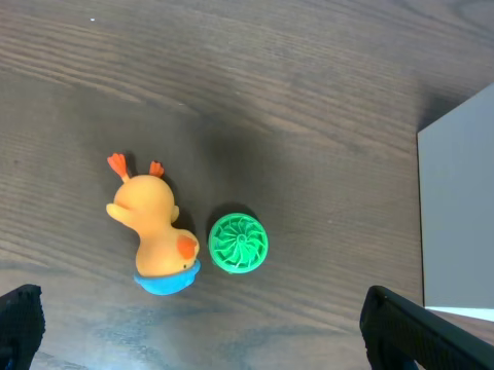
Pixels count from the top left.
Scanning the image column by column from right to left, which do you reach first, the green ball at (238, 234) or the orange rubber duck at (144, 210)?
The green ball.
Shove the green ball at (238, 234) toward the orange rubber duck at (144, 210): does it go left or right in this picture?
Left.
